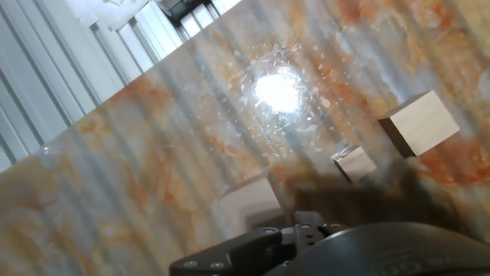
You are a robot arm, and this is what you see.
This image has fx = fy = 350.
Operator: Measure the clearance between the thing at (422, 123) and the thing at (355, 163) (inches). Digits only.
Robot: 1.2
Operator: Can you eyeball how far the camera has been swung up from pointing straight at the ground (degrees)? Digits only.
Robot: 6
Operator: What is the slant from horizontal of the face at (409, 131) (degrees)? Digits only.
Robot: 1
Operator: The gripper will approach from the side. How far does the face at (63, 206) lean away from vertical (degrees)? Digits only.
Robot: 90
